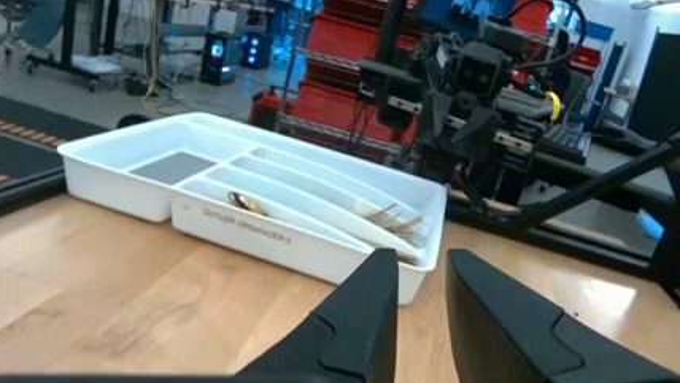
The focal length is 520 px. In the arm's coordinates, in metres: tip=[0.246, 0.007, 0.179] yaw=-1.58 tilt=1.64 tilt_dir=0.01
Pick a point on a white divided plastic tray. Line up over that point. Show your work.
White divided plastic tray: at (266, 223)
Spot straight below the gripper: below the picture
Gap right in the picture ~ -0.086 m
Gap up in the picture ~ 0.349 m
Picture right, in the arm's axes = (cos(yaw), sin(yaw)) = (cos(-1.58), sin(-1.58)) = (-0.009, -1.000)
Picture up, in the arm's axes = (-sin(yaw), cos(yaw)) = (1.000, -0.009)
Move = gap right * picture right + gap up * picture up = -0.086 * (-0.009, -1.000) + 0.349 * (1.000, -0.009) = (0.350, 0.083) m
New position = tip + move = (0.246, 0.007) + (0.350, 0.083) = (0.596, 0.090) m
Distance to move = sqrt(0.350**2 + 0.083**2) = 0.360 m
Lined up before moving (within 0.02 m)? 0.360 >= 0.02, so no
